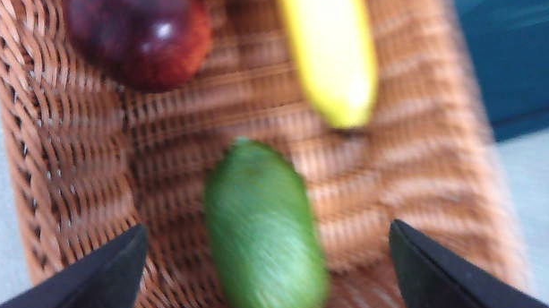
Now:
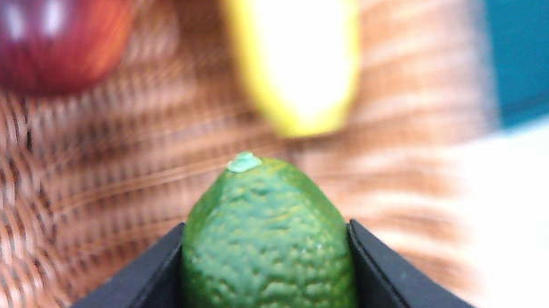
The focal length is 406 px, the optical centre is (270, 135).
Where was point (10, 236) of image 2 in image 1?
[111, 198]
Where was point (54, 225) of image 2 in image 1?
[140, 193]
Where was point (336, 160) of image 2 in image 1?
[366, 153]
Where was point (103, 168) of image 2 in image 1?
[180, 151]
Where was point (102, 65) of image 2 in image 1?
[195, 66]
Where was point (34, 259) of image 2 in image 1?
[127, 218]
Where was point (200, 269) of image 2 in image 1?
moved
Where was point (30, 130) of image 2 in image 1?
[126, 117]
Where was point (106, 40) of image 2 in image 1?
[201, 48]
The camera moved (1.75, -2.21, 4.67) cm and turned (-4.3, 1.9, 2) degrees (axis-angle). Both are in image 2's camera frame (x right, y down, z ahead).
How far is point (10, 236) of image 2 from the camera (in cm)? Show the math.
Match in image 1: (111, 198)
Lens distortion: small
Corrected for the turn = (111, 198) rotated by (4.3, -1.9, -2) degrees = (99, 173)
Parallax in x = 99 - 10 = 89 px
Pixels from centre = 99 - 270 = -171 px
Depth = (focal length × move right - pixels from centre × move ahead) / parallax = (406 × 1.75 - (-171) × 4.67) / 89 = (710.5 - (-798.57)) / 89 = 1509.07 / 89 = 17.0 cm
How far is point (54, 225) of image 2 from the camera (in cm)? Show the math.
Match in image 1: (140, 193)
Lens distortion: small
Corrected for the turn = (140, 193) rotated by (4.3, -1.9, -2) degrees = (128, 167)
Parallax in x = 128 - 54 = 74 px
Pixels from centre = 128 - 270 = -142 px
Depth = (focal length × move right - pixels from centre × move ahead) / parallax = (406 × 1.75 - (-142) × 4.67) / 74 = (710.5 - (-663.14)) / 74 = 1373.64 / 74 = 18.6 cm
